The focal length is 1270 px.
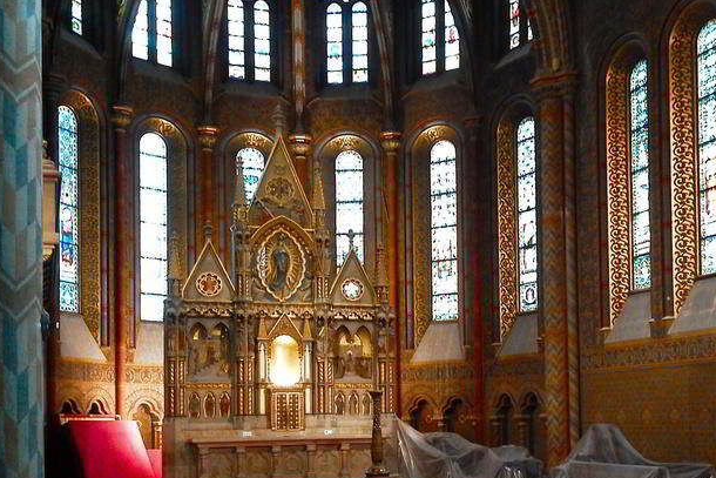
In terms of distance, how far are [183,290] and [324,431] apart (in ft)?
13.0

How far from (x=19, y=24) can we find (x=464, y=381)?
21.3 m

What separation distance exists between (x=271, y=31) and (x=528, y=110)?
7.82 m

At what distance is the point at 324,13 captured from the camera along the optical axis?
33217 millimetres

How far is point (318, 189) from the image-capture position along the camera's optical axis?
26.3 metres

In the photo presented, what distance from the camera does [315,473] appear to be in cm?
2465

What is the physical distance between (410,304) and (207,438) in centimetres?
852

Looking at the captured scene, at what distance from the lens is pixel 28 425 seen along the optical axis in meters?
9.40

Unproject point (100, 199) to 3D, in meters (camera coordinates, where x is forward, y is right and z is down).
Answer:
(29.46, -5.95, -0.92)

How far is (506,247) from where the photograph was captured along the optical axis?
29388mm

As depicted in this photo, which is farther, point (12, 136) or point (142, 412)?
point (142, 412)

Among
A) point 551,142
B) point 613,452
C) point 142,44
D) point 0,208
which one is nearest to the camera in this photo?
point 0,208

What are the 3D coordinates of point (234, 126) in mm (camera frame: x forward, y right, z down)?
(32111, -3128, -2849)

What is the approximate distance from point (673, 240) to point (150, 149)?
13760 millimetres

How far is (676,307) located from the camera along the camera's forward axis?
2272 centimetres

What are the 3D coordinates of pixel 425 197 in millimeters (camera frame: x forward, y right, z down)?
(31631, 1689, -1028)

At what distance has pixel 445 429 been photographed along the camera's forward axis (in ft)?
98.3

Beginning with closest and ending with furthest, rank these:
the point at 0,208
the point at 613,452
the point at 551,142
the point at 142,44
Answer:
the point at 0,208, the point at 613,452, the point at 551,142, the point at 142,44

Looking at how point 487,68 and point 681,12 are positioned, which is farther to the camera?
point 487,68

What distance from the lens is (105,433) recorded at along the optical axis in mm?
24006

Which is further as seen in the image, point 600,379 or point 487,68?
point 487,68

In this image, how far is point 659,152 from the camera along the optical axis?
2350 cm

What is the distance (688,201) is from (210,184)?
12.9m
